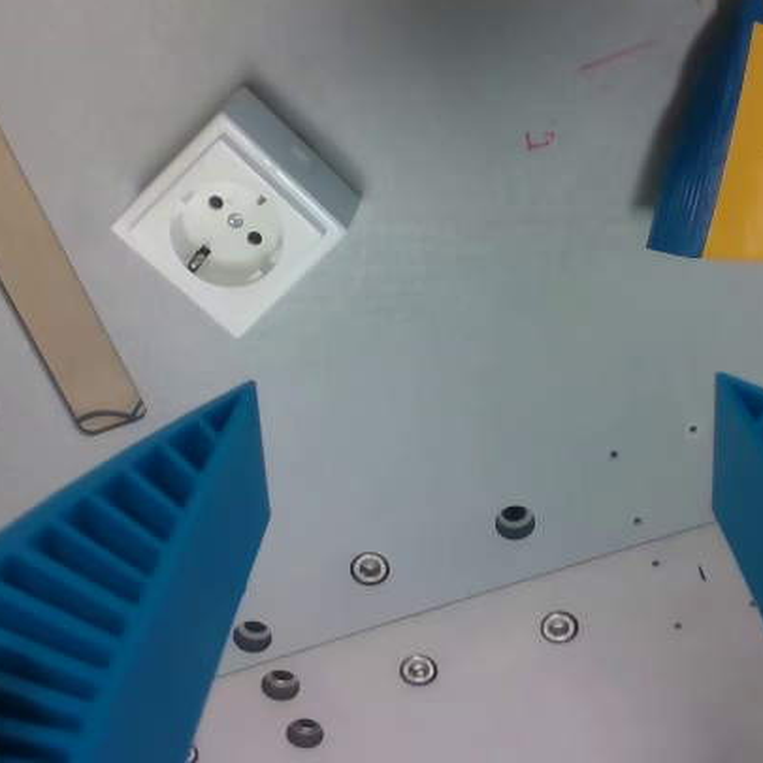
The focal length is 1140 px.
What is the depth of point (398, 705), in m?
0.436
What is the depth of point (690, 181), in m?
0.337
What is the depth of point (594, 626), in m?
0.423
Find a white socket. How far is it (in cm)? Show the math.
Location: (247, 208)
Opposite edges: (177, 285), (306, 147)
Apparent size = √((306 - 177)² + (285 - 147)²) = 189 px
True size ≈ 5.6 cm
Distance = focal length × true size / apparent size = 1140 × 5.6 / 189 = 33.8 cm
